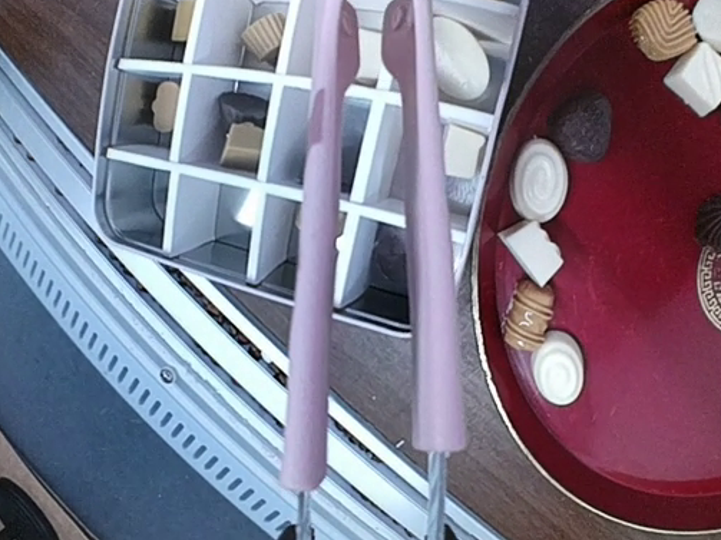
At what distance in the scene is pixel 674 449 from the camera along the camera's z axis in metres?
0.224

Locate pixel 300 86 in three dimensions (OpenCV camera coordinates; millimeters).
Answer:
(-24, -74, 186)

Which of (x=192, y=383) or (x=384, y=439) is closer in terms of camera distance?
(x=384, y=439)

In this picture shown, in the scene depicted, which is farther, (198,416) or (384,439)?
(198,416)

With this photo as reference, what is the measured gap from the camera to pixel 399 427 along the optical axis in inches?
10.56

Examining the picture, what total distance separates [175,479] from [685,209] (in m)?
0.370

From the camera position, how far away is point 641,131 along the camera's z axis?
19.5 cm

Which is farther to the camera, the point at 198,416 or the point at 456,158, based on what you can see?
the point at 198,416

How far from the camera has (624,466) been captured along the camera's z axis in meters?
0.234

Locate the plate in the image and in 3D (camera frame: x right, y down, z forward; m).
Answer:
[668,433], at (0.172, 0.090, 0.224)

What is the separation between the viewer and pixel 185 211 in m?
0.223

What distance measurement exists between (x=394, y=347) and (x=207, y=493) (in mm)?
189

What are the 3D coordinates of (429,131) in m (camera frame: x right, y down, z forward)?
(0.012, -0.024, 0.083)

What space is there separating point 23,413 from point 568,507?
454 millimetres

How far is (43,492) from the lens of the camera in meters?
0.380

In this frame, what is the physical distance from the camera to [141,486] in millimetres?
337

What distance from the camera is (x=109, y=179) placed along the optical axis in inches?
8.74

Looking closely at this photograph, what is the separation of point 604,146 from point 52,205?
34.4cm

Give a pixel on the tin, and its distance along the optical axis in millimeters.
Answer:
[113,159], 219 millimeters
